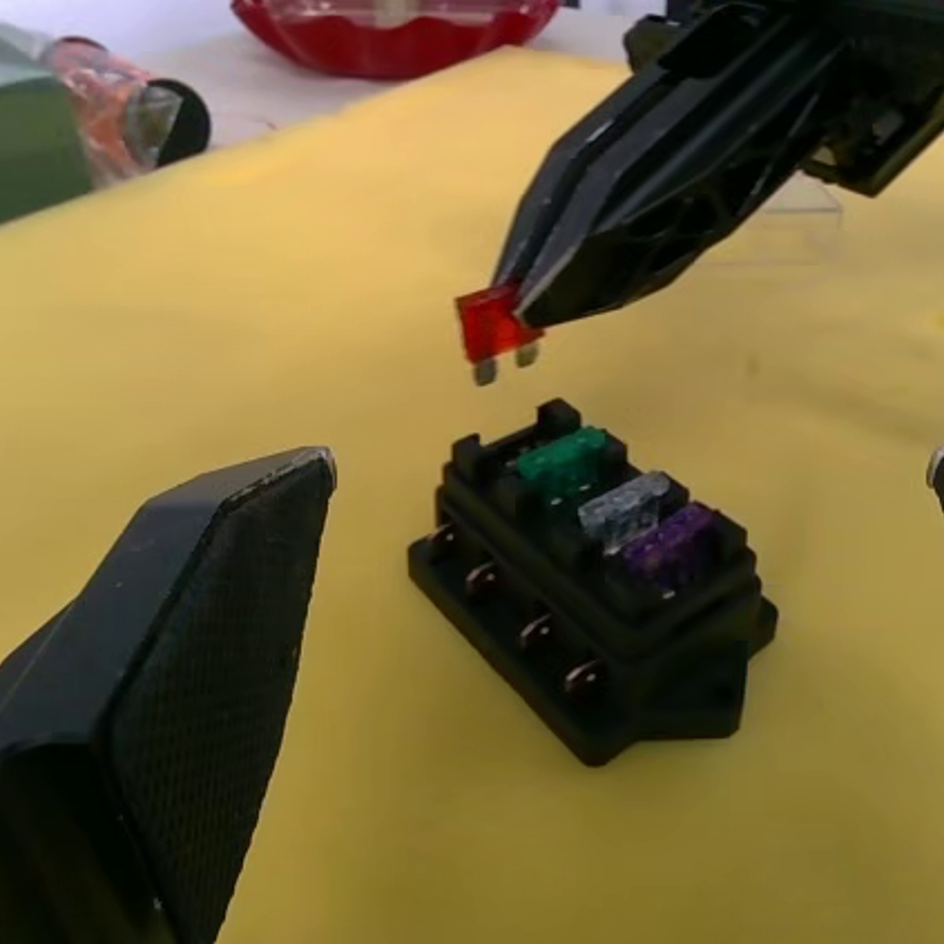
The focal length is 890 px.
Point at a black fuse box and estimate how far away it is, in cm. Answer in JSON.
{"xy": [628, 643], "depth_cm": 15.3}
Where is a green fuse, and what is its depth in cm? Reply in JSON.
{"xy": [563, 465], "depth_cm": 17.5}
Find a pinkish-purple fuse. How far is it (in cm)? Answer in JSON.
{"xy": [668, 554], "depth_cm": 15.6}
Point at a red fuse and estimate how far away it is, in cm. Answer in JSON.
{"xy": [494, 331], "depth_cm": 16.7}
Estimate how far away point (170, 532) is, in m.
0.07
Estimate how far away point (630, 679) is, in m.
0.15
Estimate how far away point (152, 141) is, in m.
0.44
